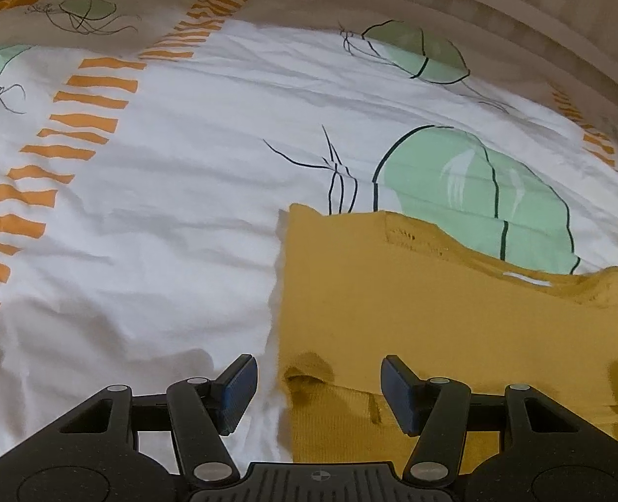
The segment joining the bed sheet at <137, 227> and point <502, 287> has a length of 283 mm.
Point <52, 109> is at a depth of 308 mm.
Along the camera's viewing axis, point <583, 53> is 736 mm out.
From the lens, the bed sheet at <137, 227> is about 239 mm away.
